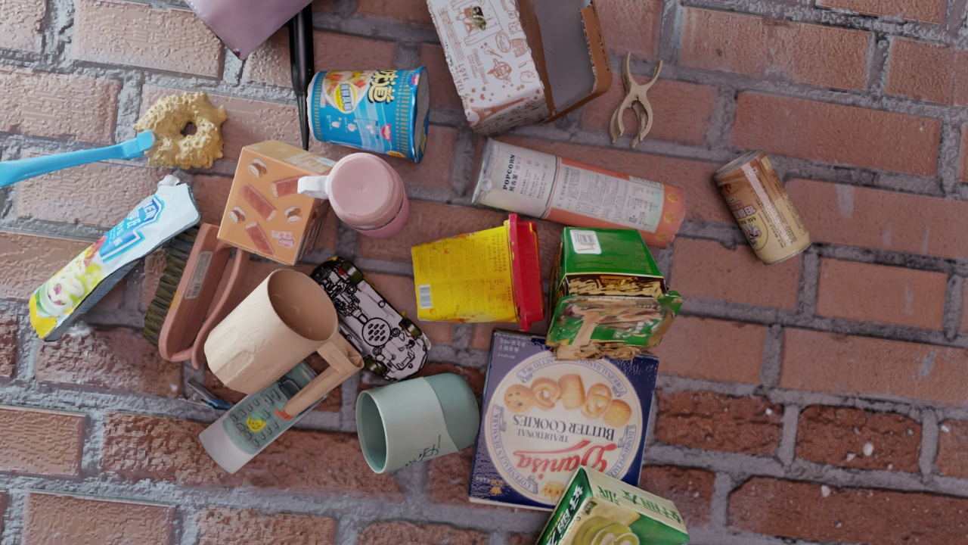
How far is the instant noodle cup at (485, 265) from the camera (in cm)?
71.0
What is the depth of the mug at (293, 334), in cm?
67.9
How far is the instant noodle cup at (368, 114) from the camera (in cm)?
70.6
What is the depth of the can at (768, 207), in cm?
75.4
